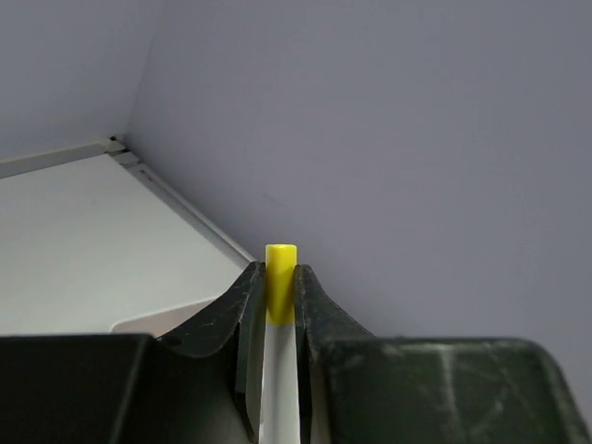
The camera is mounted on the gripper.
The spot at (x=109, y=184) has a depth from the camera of 498 millimetres.
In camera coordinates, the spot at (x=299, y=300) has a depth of 102 millimetres.
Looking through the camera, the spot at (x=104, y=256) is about 411 millimetres away.
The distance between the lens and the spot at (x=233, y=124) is 520 millimetres.
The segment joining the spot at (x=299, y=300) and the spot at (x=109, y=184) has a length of 472 millimetres.
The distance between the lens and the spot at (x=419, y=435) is 29 millimetres.
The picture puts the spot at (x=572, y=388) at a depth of 438 millimetres.
